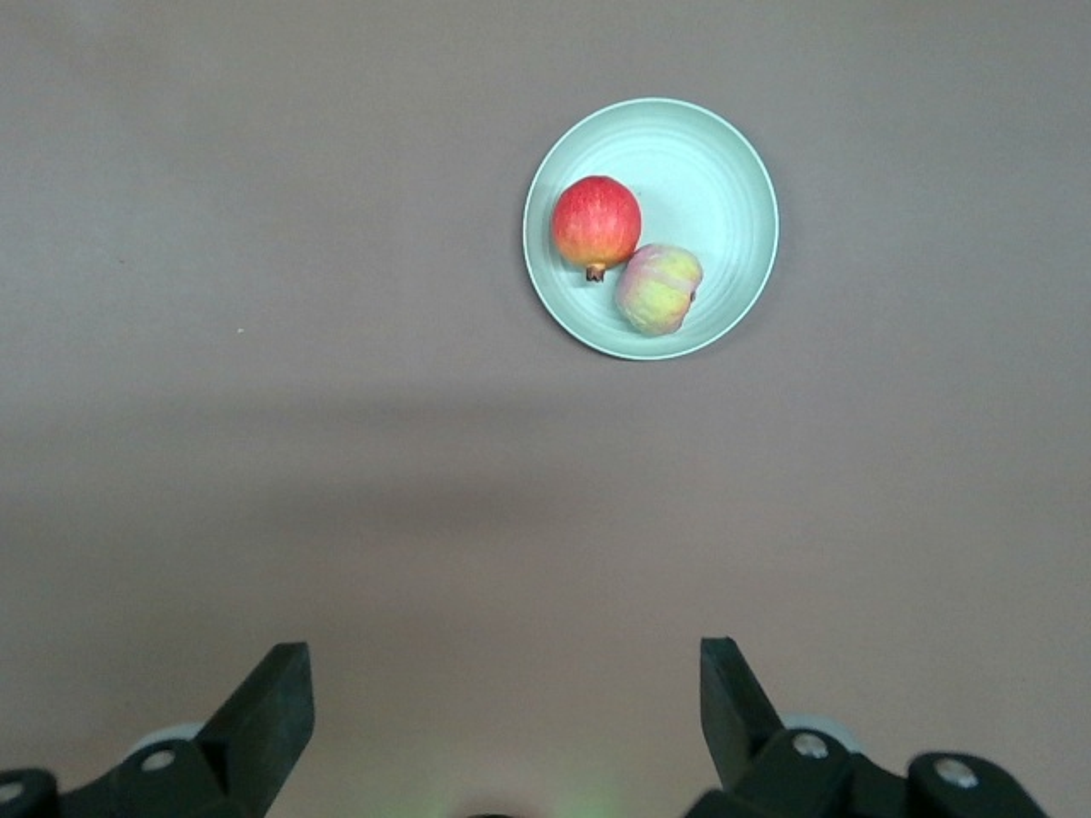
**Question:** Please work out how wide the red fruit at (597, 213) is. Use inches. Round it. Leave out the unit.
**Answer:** 3

